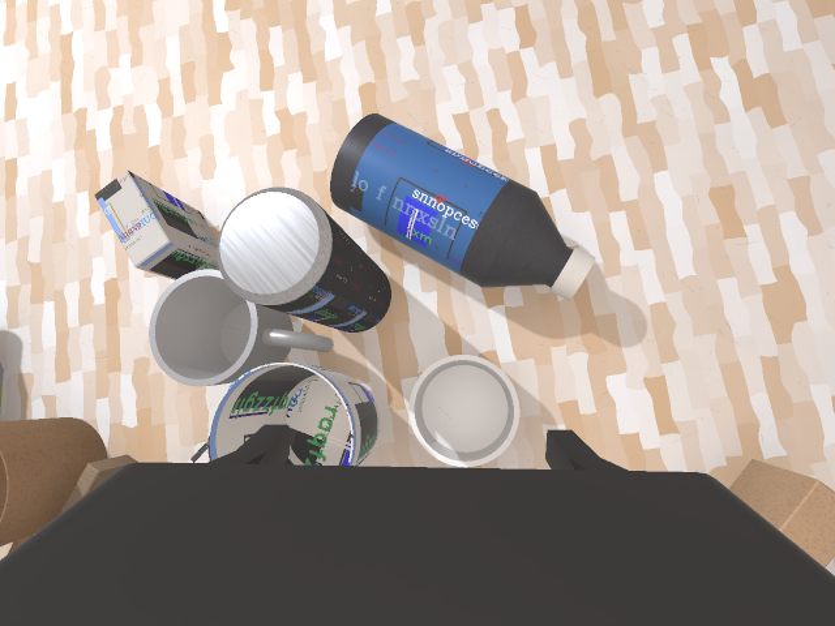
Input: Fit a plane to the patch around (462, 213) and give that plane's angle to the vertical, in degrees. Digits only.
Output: 77
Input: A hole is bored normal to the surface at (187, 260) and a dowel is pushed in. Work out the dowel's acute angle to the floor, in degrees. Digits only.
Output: 0
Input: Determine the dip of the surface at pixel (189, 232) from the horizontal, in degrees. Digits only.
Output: 90
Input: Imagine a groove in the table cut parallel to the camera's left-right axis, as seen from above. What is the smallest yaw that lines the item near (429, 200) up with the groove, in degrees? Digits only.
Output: 31
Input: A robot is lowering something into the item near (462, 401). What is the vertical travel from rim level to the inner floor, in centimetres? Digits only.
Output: 1.5
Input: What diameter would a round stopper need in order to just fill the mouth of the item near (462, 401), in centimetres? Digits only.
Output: 6.3
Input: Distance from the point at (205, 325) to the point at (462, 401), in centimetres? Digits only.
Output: 18.7
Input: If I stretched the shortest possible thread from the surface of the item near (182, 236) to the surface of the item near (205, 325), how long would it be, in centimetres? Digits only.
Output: 1.6
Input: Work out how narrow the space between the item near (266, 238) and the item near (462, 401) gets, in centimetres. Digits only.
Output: 4.8
